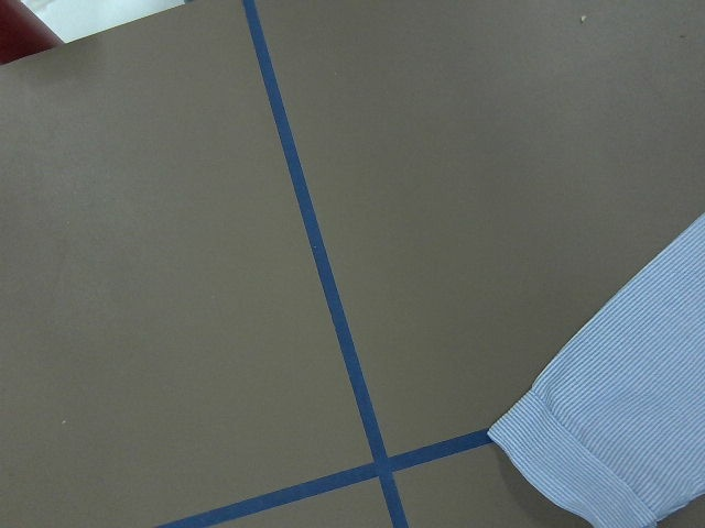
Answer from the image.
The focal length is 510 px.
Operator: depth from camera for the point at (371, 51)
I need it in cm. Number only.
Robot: 41.2
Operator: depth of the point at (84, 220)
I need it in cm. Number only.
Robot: 41.0
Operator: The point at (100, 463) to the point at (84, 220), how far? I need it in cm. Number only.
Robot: 18.7
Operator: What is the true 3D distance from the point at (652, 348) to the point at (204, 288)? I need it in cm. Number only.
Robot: 32.3
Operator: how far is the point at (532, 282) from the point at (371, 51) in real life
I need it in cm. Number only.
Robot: 22.1
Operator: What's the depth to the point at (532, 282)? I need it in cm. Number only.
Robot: 36.7
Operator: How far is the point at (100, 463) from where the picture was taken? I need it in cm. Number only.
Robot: 37.4
